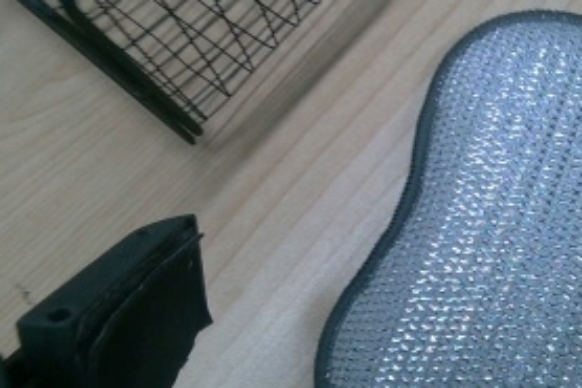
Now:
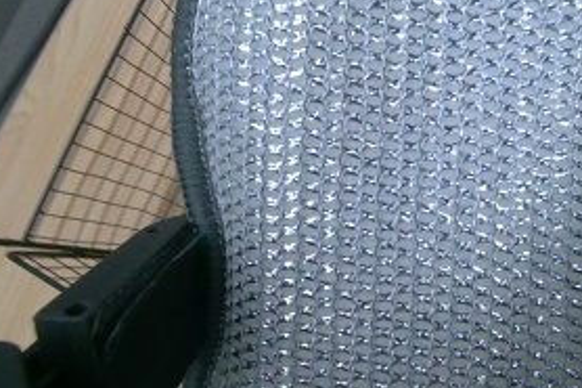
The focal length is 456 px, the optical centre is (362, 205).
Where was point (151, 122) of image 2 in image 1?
out of view
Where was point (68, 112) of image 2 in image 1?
out of view
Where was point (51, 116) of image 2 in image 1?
out of view
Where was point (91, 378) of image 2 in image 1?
on the gripper
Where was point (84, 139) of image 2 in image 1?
out of view
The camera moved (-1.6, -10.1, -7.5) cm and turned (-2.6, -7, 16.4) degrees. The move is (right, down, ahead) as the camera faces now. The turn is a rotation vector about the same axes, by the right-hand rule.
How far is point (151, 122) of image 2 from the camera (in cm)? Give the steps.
In image 1: out of view, so can't triangulate
Depth ~ 31.7 cm
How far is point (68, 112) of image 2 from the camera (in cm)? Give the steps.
In image 1: out of view, so can't triangulate
Depth ~ 34.1 cm
